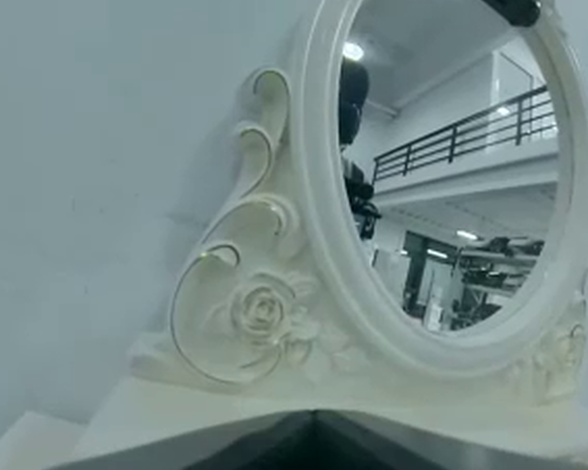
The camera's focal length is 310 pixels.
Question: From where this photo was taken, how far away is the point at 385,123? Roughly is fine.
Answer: It's roughly 37 centimeters from the lens.

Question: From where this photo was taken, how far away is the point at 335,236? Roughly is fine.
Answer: It's roughly 29 centimeters from the lens.

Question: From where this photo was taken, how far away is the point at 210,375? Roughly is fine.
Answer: It's roughly 27 centimeters from the lens.

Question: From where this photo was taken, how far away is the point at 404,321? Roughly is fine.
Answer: It's roughly 31 centimeters from the lens.

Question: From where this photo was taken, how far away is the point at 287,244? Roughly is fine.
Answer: It's roughly 29 centimeters from the lens.

